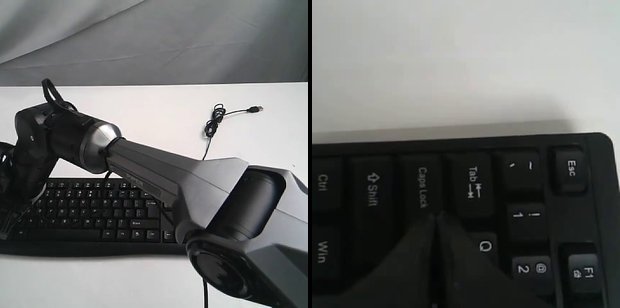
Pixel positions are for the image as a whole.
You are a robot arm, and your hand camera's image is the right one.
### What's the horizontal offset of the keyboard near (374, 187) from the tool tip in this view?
left by 2.2cm

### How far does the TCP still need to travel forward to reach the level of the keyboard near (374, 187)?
1.9cm

